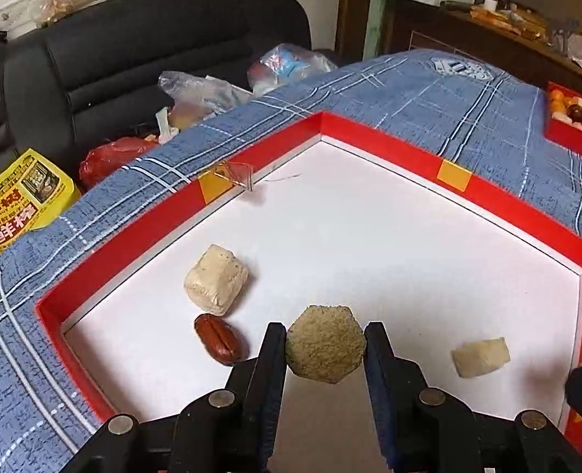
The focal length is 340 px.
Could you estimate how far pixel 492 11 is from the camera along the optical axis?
2.295 ft

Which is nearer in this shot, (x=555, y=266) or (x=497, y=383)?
(x=497, y=383)

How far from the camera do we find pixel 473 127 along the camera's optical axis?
33.6 centimetres

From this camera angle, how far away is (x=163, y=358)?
5.80 inches

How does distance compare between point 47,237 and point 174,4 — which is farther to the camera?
point 174,4

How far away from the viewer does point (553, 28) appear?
0.563m

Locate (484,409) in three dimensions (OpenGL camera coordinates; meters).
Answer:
(0.092, -0.084, -0.128)

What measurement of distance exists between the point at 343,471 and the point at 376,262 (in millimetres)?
117

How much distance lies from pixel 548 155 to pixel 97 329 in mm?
472

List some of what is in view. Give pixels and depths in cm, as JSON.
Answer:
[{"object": "red tray", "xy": [502, 199], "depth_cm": 21.2}, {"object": "rough tan ball", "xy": [326, 351], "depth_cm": 10.5}, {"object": "big pale cube", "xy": [215, 280], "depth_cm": 15.3}, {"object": "dark red date", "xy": [218, 339], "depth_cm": 14.3}]

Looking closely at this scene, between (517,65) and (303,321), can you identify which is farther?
(517,65)

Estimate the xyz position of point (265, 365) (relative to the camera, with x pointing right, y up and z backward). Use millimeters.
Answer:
(-8, -37, -91)

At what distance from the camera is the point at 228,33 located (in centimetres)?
94.9

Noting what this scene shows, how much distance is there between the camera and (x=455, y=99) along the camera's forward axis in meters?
0.389

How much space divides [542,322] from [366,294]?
11.7 centimetres

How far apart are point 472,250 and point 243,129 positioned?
0.214 meters

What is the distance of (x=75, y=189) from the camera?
530 millimetres

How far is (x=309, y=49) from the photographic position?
1.155m
